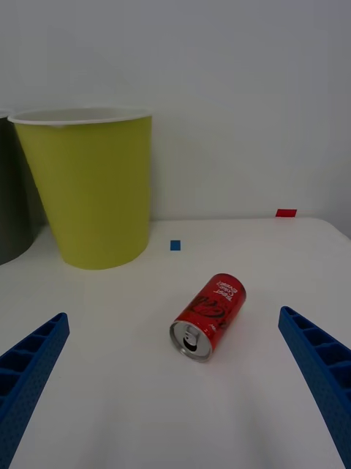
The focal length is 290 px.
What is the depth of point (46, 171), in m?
0.380
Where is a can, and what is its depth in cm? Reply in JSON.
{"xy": [201, 326], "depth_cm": 29.5}
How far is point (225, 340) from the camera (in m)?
0.341
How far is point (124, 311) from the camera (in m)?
0.385
